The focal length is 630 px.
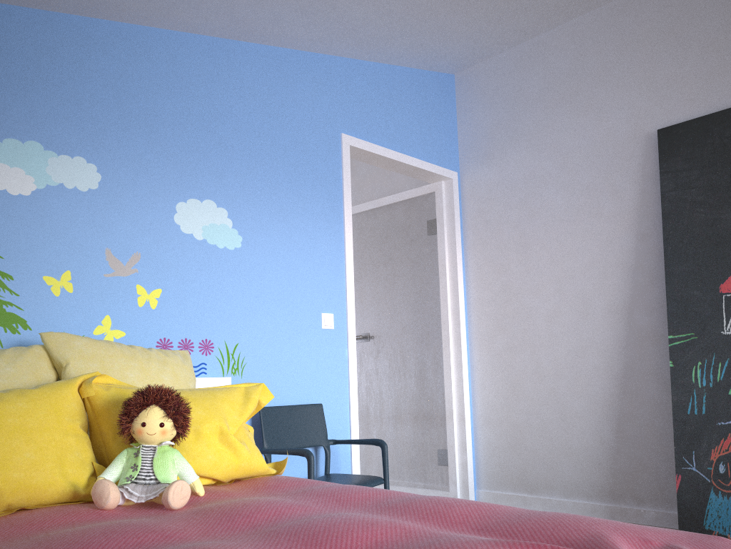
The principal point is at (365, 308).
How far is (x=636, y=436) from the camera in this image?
3.29m

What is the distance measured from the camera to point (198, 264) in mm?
2765

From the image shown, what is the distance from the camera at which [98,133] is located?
2.51 m

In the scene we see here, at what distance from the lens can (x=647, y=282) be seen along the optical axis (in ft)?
10.8

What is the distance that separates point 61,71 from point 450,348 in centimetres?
263

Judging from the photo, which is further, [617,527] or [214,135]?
[214,135]

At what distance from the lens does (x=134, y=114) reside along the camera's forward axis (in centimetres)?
263

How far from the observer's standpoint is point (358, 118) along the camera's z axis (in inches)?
141

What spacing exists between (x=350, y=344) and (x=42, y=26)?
6.39ft

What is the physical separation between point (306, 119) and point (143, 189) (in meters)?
1.04

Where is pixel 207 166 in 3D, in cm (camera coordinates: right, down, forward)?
(-71, -64, 285)

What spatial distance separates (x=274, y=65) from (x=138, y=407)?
2.11 meters

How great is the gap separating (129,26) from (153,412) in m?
1.80

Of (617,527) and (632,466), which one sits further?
(632,466)

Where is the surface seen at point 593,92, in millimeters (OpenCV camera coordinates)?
(1288, -1222, 3569)

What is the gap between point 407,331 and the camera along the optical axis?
429cm

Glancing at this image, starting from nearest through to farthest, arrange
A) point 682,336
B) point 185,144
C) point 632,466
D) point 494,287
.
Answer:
point 185,144 → point 682,336 → point 632,466 → point 494,287

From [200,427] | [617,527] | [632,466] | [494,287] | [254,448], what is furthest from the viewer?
[494,287]

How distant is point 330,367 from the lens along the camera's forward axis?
324 cm

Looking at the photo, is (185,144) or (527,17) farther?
(527,17)

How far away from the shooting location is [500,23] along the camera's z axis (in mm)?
3515

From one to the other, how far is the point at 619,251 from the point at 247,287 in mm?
1988

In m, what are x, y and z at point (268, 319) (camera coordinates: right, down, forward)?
(-0.46, 0.05, 3.00)
